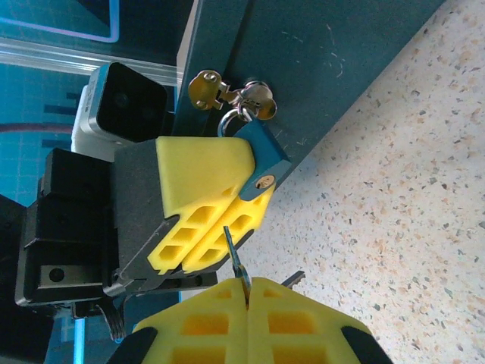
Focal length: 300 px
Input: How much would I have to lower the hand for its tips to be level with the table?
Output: roughly 9.0cm
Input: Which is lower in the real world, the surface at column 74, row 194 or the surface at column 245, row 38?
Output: the surface at column 245, row 38
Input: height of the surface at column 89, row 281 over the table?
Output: roughly 13.9cm
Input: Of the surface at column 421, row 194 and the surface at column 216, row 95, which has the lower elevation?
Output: the surface at column 421, row 194
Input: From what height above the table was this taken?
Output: roughly 12.8cm
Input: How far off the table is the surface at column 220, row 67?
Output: roughly 9.4cm
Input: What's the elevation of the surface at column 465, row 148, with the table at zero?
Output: roughly 0.0cm
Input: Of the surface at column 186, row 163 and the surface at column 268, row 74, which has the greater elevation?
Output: the surface at column 186, row 163
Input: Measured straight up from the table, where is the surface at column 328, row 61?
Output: roughly 5.6cm
